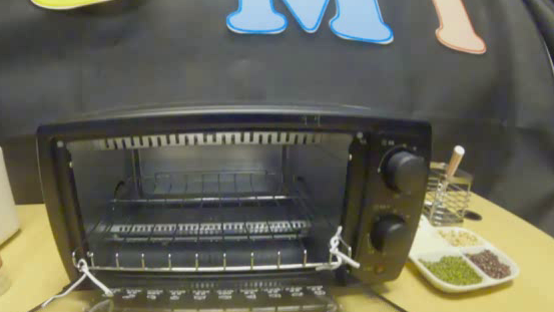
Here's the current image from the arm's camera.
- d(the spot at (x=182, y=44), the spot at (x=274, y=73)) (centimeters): 18.1
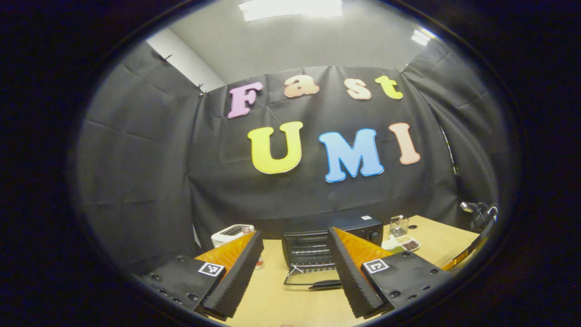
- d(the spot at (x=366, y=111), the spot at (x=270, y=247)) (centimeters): 112.2
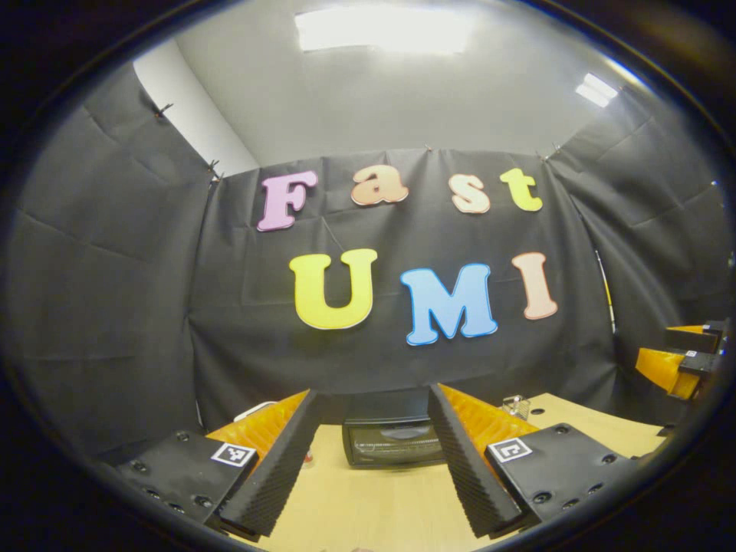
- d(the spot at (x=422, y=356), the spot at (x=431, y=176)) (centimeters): 92.8
